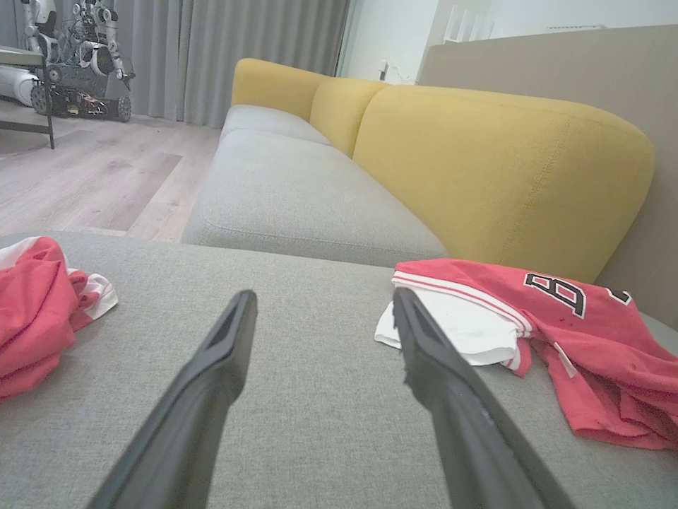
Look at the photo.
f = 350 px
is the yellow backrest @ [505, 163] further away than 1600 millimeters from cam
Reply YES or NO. NO
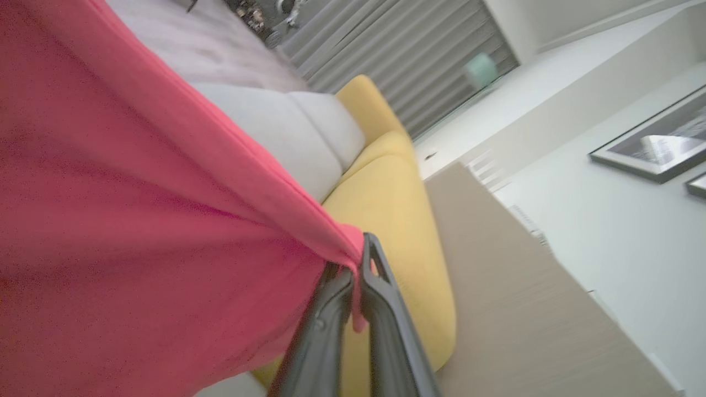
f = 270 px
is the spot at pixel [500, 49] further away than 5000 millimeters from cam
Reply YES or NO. NO
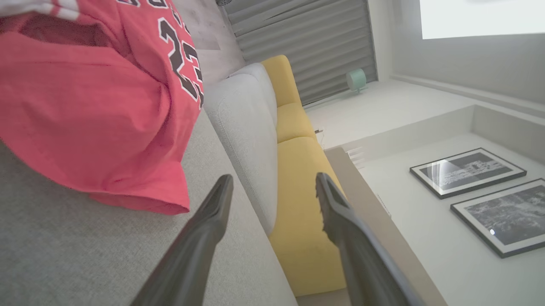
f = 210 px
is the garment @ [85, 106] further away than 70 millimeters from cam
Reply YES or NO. YES
